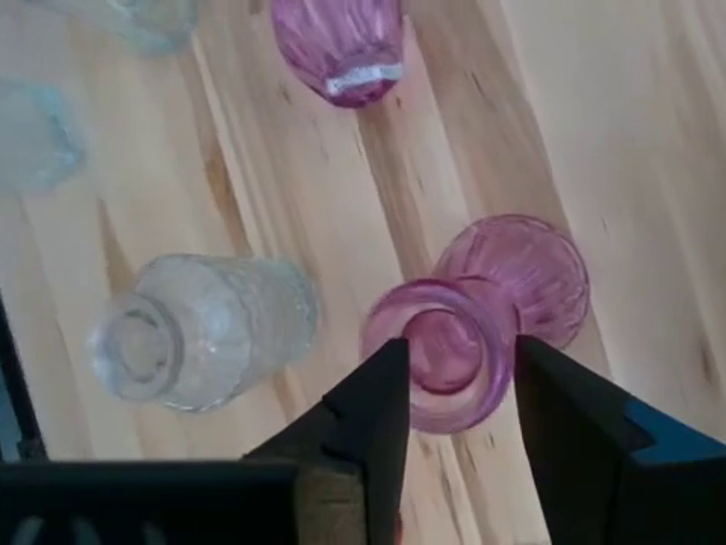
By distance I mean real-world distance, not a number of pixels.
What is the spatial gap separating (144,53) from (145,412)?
0.761 feet

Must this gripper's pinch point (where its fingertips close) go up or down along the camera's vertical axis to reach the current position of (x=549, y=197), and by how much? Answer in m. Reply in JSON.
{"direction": "up", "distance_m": 0.054}

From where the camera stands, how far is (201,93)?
0.997 feet

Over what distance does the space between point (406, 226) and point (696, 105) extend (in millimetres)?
144

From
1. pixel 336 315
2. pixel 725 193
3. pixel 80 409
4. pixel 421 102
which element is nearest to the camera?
pixel 725 193

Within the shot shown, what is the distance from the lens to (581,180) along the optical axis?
219 millimetres

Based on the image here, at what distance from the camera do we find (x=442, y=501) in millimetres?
263

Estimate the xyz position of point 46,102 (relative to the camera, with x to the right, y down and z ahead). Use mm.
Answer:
(-204, -110, 339)

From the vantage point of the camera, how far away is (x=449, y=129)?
0.243 meters

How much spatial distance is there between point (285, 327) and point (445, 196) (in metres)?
0.104

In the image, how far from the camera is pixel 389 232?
0.262 m

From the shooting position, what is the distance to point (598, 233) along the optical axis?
0.218 m

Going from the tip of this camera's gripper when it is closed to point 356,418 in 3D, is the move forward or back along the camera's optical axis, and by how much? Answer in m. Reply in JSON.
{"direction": "back", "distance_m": 0.039}

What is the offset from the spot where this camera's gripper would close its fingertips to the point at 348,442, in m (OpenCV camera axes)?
(-0.024, 0.003, -0.045)

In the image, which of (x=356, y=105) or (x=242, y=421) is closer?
(x=356, y=105)

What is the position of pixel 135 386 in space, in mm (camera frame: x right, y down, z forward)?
(-93, 47, 213)

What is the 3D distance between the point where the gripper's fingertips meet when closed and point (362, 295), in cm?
16.6

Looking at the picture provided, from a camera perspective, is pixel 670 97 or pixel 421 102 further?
pixel 421 102

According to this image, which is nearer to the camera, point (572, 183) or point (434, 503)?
point (572, 183)

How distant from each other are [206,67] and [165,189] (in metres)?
0.079

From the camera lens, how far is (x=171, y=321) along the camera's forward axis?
0.675 ft

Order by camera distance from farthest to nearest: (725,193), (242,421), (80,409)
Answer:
(80,409), (242,421), (725,193)

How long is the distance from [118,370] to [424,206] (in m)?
0.157

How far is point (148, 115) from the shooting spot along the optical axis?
1.056 feet

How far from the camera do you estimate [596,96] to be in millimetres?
213

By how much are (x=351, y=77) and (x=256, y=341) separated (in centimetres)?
12.4

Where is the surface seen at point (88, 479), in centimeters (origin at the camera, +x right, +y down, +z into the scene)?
(-2.0, 1.5, 3.7)
